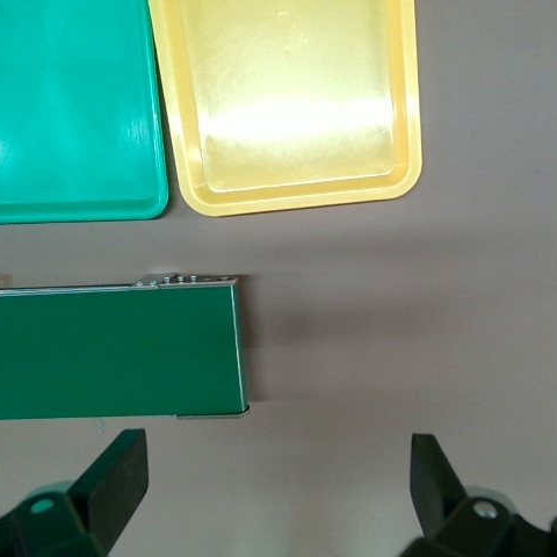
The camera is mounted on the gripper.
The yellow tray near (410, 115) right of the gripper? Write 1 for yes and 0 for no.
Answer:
1
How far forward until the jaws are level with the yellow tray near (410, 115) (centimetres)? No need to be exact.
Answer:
~33 centimetres.
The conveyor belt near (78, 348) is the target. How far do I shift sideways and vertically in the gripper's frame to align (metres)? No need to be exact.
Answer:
Left: 0.25 metres and down: 0.05 metres.
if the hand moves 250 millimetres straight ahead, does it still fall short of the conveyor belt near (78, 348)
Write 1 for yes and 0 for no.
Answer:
1
